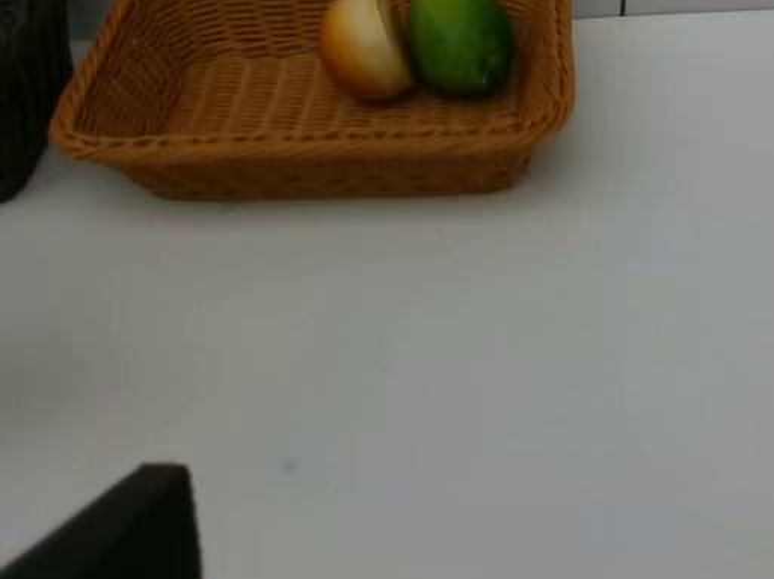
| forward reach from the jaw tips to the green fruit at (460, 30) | 17.1 inches |
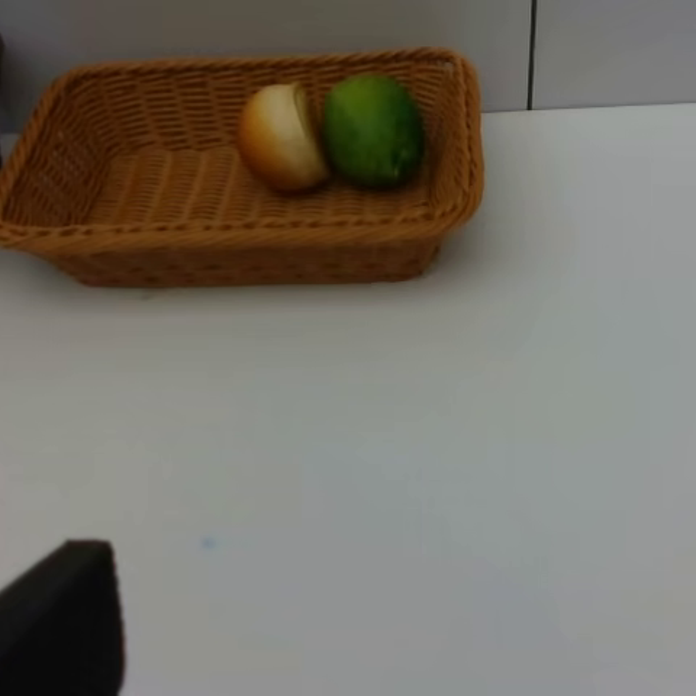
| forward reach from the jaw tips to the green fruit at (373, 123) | 17.2 inches |
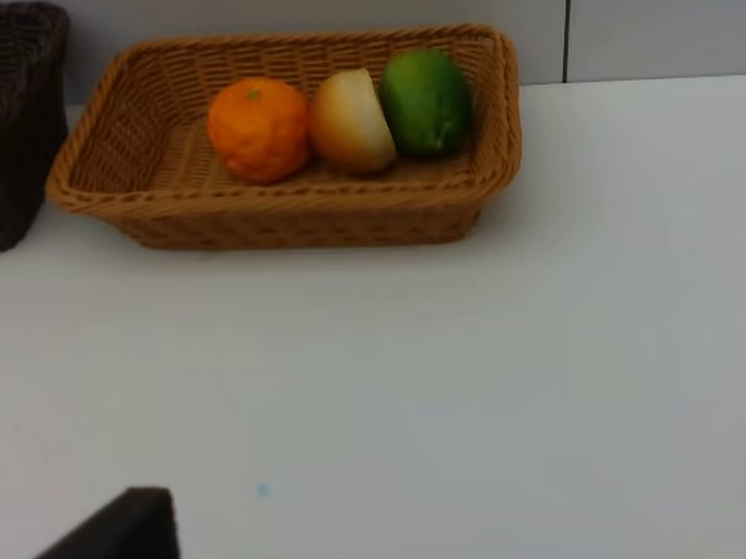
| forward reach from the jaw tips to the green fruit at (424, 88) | 17.3 inches |
